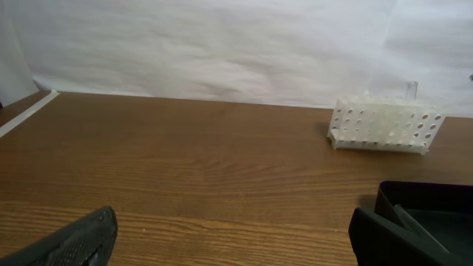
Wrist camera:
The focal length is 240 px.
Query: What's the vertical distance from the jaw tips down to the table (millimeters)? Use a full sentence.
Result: To bring its tips level with the table, the hand must descend 174 mm.
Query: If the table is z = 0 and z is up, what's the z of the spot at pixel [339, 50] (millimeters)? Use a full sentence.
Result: Measured up from the table, the spot at pixel [339, 50] is at 147 mm.
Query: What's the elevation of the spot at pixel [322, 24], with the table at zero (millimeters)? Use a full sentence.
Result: The spot at pixel [322, 24] is 200 mm above the table.
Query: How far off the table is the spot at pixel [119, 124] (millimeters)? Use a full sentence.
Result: The spot at pixel [119, 124] is 0 mm above the table.
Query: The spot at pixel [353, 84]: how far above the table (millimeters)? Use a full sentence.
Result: The spot at pixel [353, 84] is 71 mm above the table.
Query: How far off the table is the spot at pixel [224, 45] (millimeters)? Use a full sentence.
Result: The spot at pixel [224, 45] is 144 mm above the table.
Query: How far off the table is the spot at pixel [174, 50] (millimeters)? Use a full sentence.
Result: The spot at pixel [174, 50] is 126 mm above the table.
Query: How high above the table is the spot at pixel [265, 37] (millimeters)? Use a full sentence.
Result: Relative to the table, the height of the spot at pixel [265, 37] is 166 mm.
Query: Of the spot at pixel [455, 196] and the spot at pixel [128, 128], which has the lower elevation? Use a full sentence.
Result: The one that's lower is the spot at pixel [128, 128].
